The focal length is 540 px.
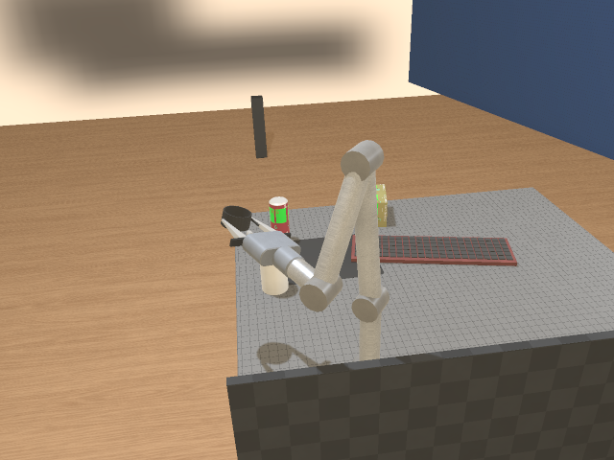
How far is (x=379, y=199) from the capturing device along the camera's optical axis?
159.6cm

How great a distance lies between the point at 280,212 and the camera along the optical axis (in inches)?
58.73

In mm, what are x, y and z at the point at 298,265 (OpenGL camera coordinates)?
(-13, -61, -906)

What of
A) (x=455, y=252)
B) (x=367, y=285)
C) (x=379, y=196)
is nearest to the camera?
(x=367, y=285)

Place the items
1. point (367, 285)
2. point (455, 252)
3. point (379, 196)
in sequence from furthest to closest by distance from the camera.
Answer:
point (379, 196) → point (455, 252) → point (367, 285)

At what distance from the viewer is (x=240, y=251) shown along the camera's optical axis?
152.6cm

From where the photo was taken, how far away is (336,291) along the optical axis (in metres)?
0.874

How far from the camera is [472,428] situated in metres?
1.056

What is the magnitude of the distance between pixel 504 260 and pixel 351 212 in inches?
28.28

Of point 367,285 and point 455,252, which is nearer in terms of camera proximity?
point 367,285

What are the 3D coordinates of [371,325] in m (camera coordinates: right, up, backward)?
(0.120, -0.176, -0.988)

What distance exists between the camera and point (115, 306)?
2706 mm

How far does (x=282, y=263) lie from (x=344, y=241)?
0.127 metres

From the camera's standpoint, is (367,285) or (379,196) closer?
(367,285)

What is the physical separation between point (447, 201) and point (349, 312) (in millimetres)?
679

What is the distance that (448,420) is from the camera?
3.397ft

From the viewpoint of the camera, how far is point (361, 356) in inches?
40.82

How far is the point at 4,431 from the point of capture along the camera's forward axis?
6.656 feet

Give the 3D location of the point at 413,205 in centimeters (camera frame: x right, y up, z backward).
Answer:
(34.8, 7.9, -174.1)

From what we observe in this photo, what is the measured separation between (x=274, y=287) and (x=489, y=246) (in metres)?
0.604

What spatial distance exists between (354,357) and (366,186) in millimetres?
429

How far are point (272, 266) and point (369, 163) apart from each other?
0.531 m
